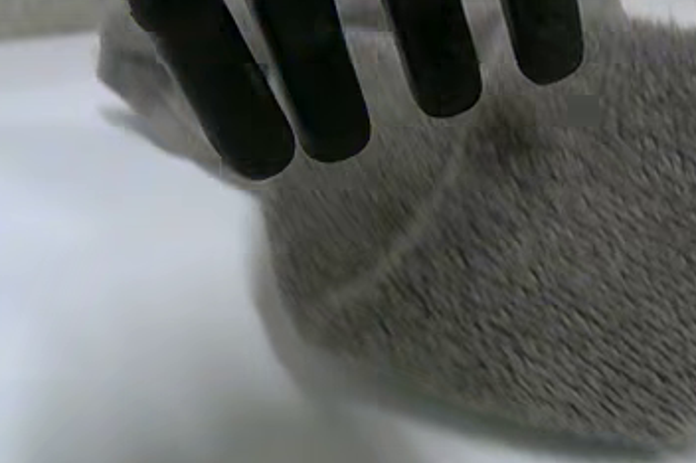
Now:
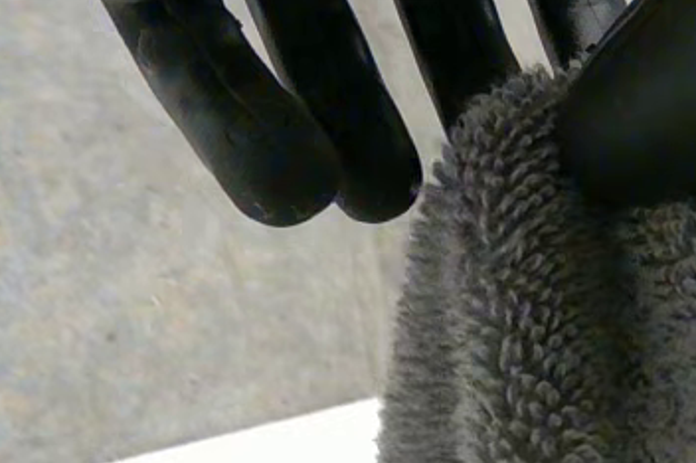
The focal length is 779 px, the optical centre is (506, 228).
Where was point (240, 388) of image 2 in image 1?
out of view
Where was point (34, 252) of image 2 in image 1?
out of view
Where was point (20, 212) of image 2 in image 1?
out of view
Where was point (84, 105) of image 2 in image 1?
out of view
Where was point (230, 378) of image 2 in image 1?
out of view
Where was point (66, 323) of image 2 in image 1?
out of view
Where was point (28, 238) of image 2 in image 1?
out of view
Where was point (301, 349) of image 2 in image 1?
out of view
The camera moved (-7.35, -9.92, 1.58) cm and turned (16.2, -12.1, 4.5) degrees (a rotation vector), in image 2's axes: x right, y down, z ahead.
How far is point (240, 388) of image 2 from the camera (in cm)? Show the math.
In image 1: out of view, so can't triangulate
Estimated depth ≈ 64.6 cm
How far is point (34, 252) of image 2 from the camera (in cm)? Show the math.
In image 1: out of view, so can't triangulate
Estimated depth ≈ 58.1 cm
